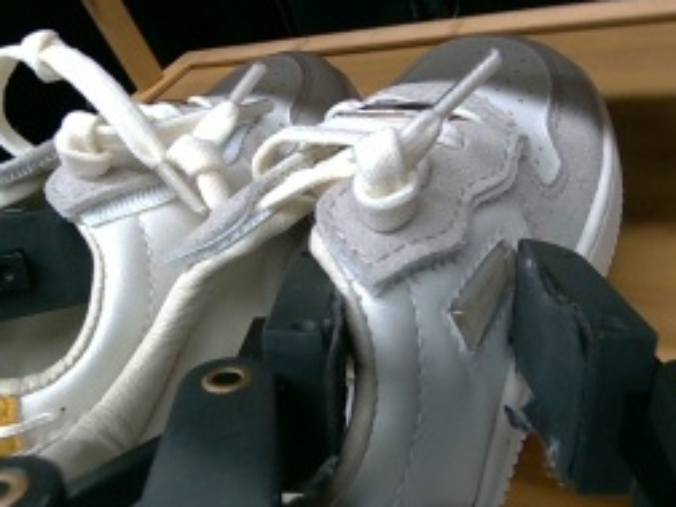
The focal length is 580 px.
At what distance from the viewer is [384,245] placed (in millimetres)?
87

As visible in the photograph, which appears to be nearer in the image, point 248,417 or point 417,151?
point 248,417

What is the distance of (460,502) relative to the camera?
90 mm

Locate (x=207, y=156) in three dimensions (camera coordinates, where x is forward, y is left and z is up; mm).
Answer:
(121, 26, 20)

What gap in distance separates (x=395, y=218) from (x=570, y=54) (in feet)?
0.68

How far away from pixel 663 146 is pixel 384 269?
15.0 centimetres

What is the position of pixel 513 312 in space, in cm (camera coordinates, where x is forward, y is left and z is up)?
(9.6, -3.0, -1.0)

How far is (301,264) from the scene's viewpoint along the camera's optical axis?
92mm

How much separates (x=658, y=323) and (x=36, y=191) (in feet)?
0.51

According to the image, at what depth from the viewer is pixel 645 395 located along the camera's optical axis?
6.9 centimetres

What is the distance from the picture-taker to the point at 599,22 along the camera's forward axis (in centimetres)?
26.2

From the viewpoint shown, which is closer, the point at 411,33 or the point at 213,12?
the point at 411,33

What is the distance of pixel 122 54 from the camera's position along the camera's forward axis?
1.226 ft

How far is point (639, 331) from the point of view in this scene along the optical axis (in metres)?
0.07

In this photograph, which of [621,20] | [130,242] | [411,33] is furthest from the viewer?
[411,33]

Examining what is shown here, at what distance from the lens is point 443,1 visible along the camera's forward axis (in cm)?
189.1

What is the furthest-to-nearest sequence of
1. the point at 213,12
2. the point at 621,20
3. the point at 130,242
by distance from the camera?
the point at 213,12, the point at 621,20, the point at 130,242

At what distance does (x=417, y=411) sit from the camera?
8.4 centimetres

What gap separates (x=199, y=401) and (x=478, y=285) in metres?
0.05

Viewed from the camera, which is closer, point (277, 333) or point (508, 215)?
point (277, 333)

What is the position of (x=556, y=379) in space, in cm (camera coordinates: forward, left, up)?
(7.7, -3.0, -1.7)

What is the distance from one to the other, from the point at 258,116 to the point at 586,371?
0.354 ft

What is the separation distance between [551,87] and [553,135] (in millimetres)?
18
